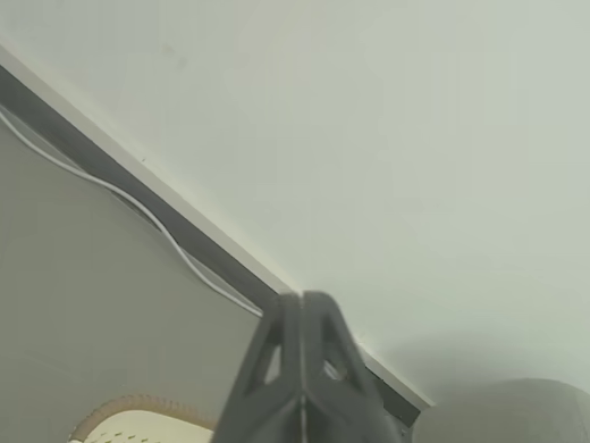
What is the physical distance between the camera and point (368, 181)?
0.713 meters

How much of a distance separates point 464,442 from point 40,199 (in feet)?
2.006

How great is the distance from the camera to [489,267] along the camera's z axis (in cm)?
75.5

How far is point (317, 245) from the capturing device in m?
0.788

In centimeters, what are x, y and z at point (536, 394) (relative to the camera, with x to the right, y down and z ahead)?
(30.8, 21.9, 67.4)

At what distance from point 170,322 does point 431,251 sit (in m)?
0.364

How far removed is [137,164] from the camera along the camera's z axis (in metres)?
0.751

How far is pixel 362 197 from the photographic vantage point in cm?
72.8

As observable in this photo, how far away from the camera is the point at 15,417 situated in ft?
1.673

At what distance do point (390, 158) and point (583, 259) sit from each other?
297mm

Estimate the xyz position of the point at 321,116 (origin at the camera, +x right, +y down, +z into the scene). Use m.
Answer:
(0.034, -0.125, 0.676)

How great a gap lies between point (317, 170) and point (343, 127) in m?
0.069

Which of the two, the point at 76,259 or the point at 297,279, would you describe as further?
the point at 297,279

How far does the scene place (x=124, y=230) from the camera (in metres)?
0.753

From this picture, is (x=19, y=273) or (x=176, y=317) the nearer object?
(x=19, y=273)

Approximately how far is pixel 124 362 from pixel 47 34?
40.0 cm

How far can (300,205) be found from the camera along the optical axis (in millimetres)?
752

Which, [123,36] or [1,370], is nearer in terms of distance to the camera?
[1,370]

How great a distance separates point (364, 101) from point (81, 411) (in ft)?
1.513

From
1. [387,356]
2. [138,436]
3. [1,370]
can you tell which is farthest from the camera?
[387,356]

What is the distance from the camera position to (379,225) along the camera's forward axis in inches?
29.47

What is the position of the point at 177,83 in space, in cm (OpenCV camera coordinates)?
(-14.0, -16.6, 68.7)

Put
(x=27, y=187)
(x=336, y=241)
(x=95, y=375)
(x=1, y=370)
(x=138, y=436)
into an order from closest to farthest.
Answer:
(x=138, y=436) → (x=1, y=370) → (x=95, y=375) → (x=27, y=187) → (x=336, y=241)
